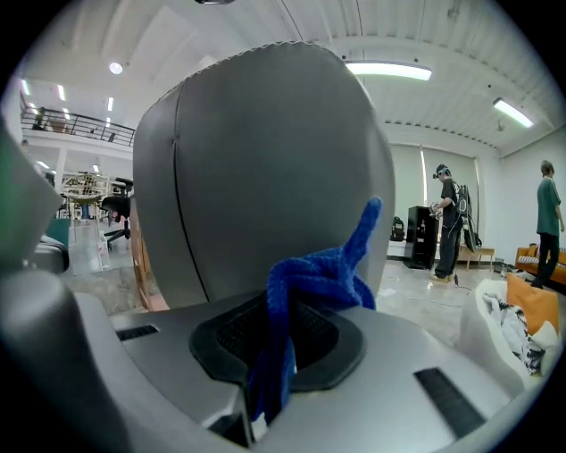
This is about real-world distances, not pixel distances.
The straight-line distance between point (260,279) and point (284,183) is 86 millimeters.
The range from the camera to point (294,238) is 105 millimeters.
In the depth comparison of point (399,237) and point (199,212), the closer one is point (199,212).
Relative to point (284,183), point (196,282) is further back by 50 millimeters.
